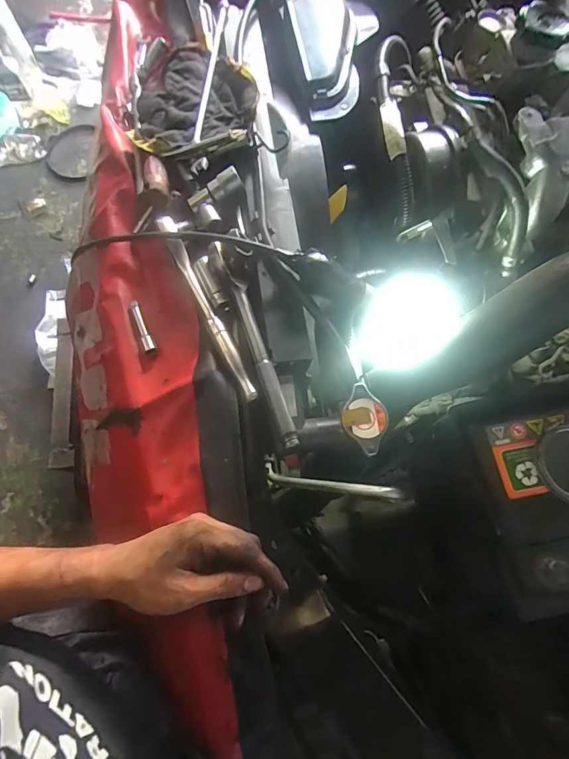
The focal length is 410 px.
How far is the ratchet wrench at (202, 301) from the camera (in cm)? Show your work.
Edges: (161, 216), (251, 401)
Real size across the line of sight ≈ 22.4 cm
Size in pixels = √((251 - 161)² + (401 - 216)²) = 206 px
Distance from the camera = focal length · real size / size in pixels = 410 · 22.4 / 206 = 44.6 cm
